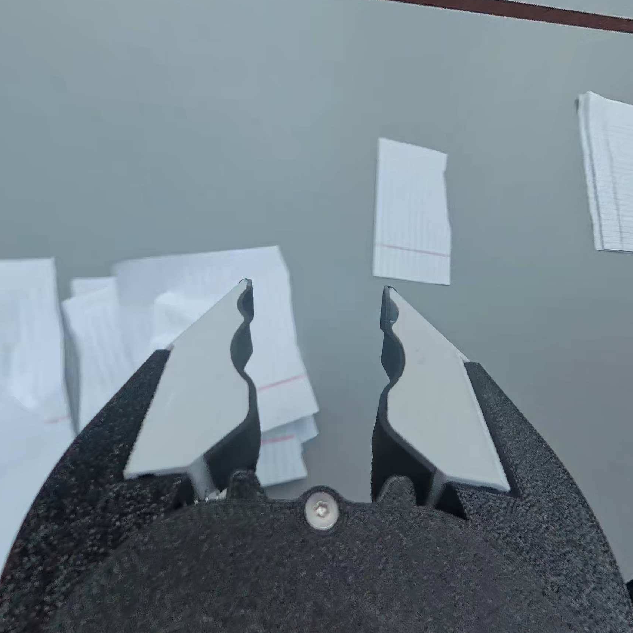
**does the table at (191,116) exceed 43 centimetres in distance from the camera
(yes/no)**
no

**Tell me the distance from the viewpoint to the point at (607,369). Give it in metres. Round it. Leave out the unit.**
0.30

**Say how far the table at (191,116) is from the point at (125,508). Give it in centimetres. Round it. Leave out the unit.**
26

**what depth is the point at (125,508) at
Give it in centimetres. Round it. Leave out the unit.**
5

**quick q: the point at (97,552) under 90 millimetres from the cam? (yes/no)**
yes

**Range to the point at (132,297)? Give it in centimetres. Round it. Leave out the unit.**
20

